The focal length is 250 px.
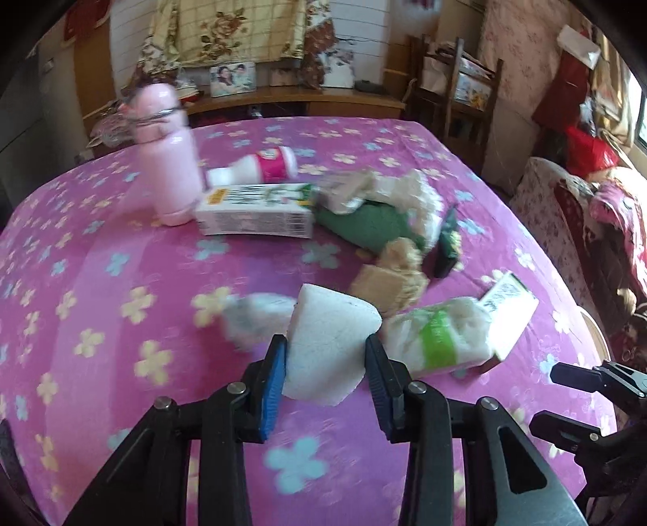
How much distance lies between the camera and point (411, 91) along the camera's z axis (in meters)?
1.204

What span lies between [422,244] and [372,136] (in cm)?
41.3

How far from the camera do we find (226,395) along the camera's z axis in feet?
0.242

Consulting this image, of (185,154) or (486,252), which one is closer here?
(185,154)

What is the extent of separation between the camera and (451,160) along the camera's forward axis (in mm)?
452

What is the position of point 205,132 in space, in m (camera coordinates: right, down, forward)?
(-0.288, -0.357, 0.483)

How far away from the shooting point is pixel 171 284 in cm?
20.6

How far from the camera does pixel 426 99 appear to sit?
1077mm

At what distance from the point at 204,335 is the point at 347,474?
14.8 cm

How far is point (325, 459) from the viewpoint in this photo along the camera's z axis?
0.130 metres

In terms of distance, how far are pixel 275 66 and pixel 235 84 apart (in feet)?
0.898

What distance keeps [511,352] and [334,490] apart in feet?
0.641

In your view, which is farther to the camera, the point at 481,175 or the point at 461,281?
the point at 481,175

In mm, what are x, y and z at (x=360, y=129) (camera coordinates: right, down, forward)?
(89, -352, 509)

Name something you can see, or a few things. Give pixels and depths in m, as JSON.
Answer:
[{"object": "pink bottle", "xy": [168, 162], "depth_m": 0.198}, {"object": "white foam block", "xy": [330, 332], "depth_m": 0.111}, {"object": "pink flowered tablecloth", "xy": [121, 324], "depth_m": 0.174}]

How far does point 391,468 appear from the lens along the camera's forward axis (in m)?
0.125

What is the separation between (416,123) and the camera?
1.880 ft

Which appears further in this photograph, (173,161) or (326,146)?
(326,146)
